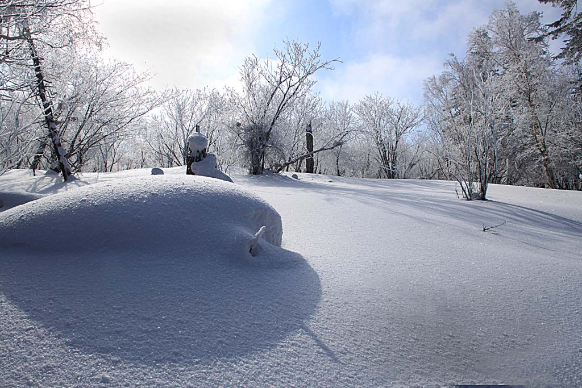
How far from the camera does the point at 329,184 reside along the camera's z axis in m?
7.75

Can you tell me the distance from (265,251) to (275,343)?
0.68 meters

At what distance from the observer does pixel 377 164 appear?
24.8 metres

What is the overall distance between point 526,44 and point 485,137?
35.3ft

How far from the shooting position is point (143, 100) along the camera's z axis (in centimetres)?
782

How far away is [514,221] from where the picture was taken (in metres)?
3.65

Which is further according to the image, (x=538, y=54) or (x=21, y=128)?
(x=538, y=54)

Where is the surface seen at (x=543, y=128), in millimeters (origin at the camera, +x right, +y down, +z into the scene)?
(9780, -2552, 11641)

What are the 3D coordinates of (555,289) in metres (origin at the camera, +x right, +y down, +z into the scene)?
(1.49, 0.54, 1.70)

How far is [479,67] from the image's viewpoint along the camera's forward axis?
1333 cm

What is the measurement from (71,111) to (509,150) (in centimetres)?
1566

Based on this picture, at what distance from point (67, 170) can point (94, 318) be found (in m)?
5.91

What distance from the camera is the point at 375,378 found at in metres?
1.00

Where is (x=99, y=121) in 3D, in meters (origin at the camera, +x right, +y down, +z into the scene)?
(-4.50, -1.70, 7.07)

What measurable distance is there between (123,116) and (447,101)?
13.6 meters

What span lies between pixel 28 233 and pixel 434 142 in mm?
5863

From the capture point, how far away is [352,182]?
10.3 meters

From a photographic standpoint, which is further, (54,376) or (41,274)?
(41,274)

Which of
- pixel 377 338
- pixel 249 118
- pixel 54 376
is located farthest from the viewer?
pixel 249 118

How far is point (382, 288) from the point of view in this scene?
5.16ft

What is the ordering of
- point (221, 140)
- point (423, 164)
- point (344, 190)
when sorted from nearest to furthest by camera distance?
point (344, 190) → point (221, 140) → point (423, 164)

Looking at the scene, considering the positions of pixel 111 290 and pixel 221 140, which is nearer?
pixel 111 290

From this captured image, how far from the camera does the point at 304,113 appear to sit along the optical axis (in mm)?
13781
